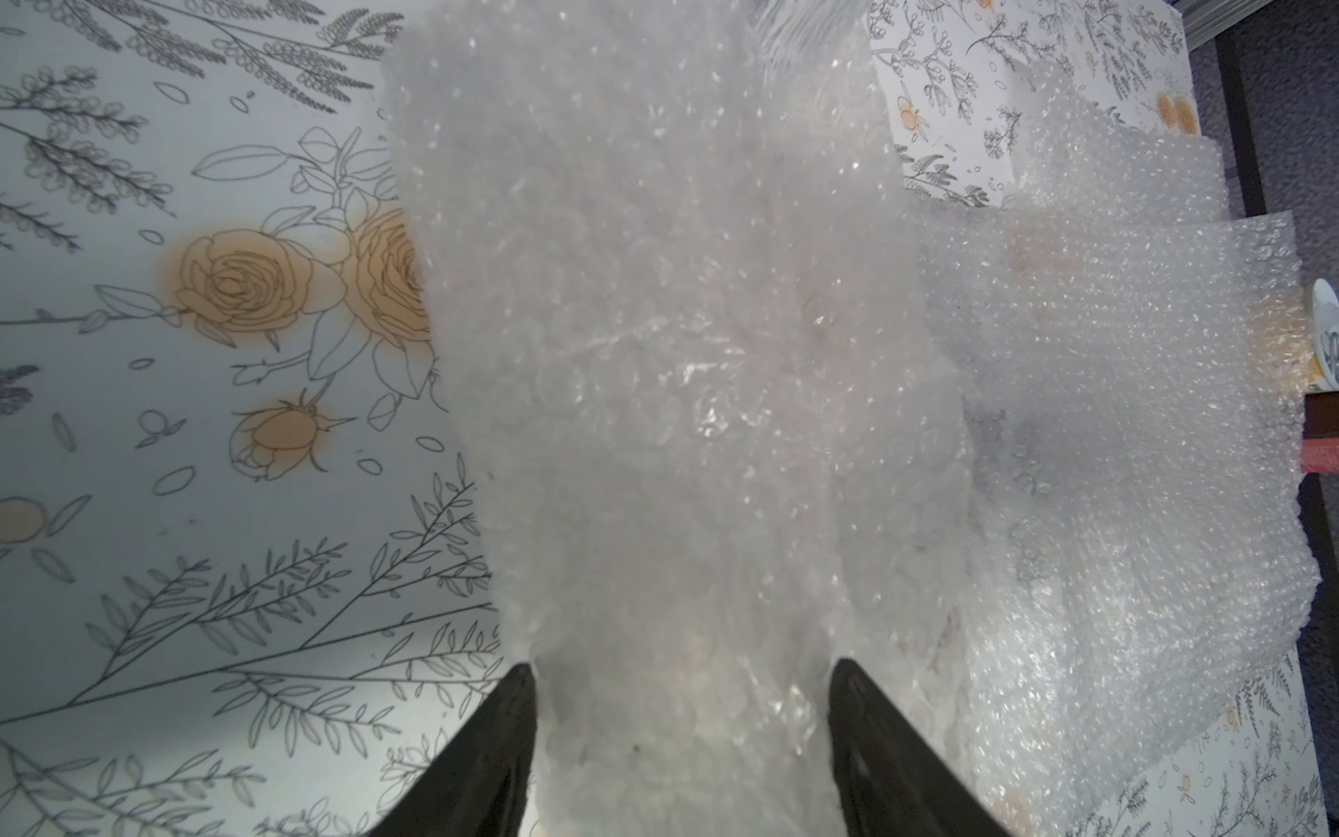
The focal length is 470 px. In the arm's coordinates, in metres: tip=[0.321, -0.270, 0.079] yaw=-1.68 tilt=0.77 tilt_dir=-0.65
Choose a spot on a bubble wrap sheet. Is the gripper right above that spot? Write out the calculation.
Bubble wrap sheet: pixel (1034, 451)
Spot straight below the gripper: (589, 618)
Error right in the image ≈ 0.238 m
Error up in the image ≈ 0.059 m
Image right, in the arm's axes = (cos(yaw), sin(yaw)) = (cos(-1.68), sin(-1.68)) = (-0.109, -0.994)
Image up, in the arm's axes = (-sin(yaw), cos(yaw)) = (0.994, -0.109)
Move = error right × image right + error up × image up = 0.238 × (-0.109, -0.994) + 0.059 × (0.994, -0.109) = (0.033, -0.243) m
New position = tip + move = (0.321, -0.270) + (0.033, -0.243) = (0.354, -0.513) m
Length of the move = √(0.033² + (-0.243)²) = 0.245 m
Lined up (within 0.02 m)? 0.245 ≥ 0.02, so no
